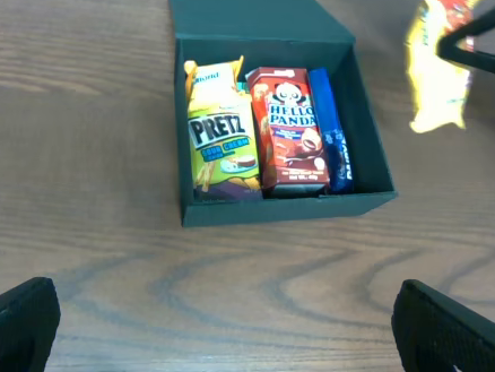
Q: Does the end effector have to travel left to line up with the box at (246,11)? Return a boolean.
A: False
Q: What is the distance that the fingertips are from the yellow snack packet at (440,78)? No need to be exact. Answer in a sentence.
A: The straight-line distance between the gripper tips and the yellow snack packet at (440,78) is 30 cm.
Q: Relative to the claw's center line in the wrist camera, how far up or down is the box? No need to be exact. Answer in a sentence.
A: On the wrist cam picture, the box is away from where the fingers aim, vertically, by 5 cm up.
Q: Give me the depth of the box. No need to be exact. Answer in a sentence.
A: Relative to the camera, the box sits at a depth of 44 cm.
